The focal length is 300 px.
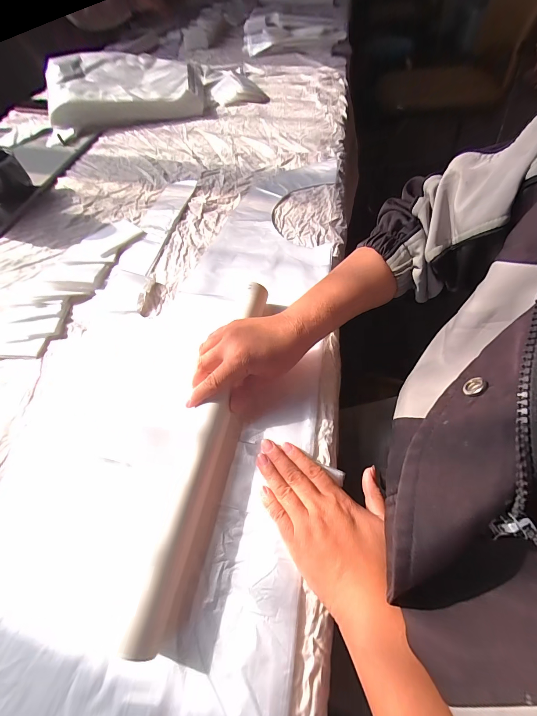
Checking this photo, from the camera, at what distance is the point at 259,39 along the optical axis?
3.296 ft

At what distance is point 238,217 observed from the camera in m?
0.522

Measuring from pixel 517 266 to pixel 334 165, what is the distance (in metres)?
0.499

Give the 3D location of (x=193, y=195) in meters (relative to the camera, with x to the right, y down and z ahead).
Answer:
(-0.142, -0.310, 0.571)

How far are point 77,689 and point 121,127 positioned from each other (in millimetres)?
1024

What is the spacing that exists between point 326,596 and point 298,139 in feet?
2.571

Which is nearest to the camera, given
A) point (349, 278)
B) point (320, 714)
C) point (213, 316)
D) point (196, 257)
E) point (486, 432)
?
point (486, 432)

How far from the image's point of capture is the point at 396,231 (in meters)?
0.316

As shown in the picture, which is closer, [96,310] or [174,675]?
[174,675]

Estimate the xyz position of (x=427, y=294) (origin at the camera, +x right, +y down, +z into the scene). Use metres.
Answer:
(0.175, -0.071, 0.332)

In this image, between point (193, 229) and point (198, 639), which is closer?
point (198, 639)

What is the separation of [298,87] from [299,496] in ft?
3.384

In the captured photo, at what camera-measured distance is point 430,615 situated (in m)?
0.179

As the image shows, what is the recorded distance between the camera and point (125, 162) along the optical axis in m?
0.661

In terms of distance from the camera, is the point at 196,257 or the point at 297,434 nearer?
the point at 297,434

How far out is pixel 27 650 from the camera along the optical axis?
0.780 ft

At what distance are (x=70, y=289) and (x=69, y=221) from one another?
208 millimetres

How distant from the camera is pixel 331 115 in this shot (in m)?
0.722

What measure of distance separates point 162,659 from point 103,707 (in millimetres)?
46

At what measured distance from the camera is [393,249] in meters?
0.315

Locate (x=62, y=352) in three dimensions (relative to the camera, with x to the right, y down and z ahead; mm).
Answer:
(-271, -7, 396)

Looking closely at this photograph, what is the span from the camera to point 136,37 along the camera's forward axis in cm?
123.1

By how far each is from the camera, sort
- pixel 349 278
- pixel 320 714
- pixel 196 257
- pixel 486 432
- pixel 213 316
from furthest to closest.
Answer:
pixel 196 257, pixel 213 316, pixel 349 278, pixel 320 714, pixel 486 432
